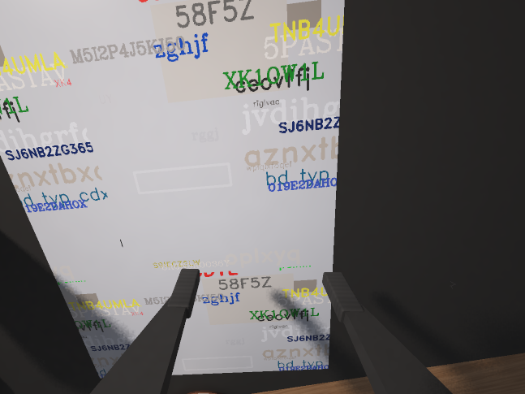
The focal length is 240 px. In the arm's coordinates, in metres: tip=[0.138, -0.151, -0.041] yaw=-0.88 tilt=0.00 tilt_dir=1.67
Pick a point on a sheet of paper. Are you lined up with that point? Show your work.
Sheet of paper: pixel (169, 149)
Going straight down, the gripper lands at: (256, 229)
Error right in the image ≈ -0.055 m
Error up in the image ≈ 0.054 m
Image right, in the arm's axes = (cos(yaw), sin(yaw)) = (cos(-0.88), sin(-0.88)) = (0.637, -0.771)
Image up, in the arm's axes = (-sin(yaw), cos(yaw)) = (0.771, 0.637)
Move = error right * image right + error up * image up = -0.055 * (0.637, -0.771) + 0.054 * (0.771, 0.637) = (0.007, 0.077) m
Goal = tip + move = (0.138, -0.151) + (0.007, 0.077) = (0.145, -0.074) m
Length of the move = sqrt(0.007^2 + 0.077^2) = 0.077 m
Lined up (within 0.02 m)? 0.077 >= 0.02, so no
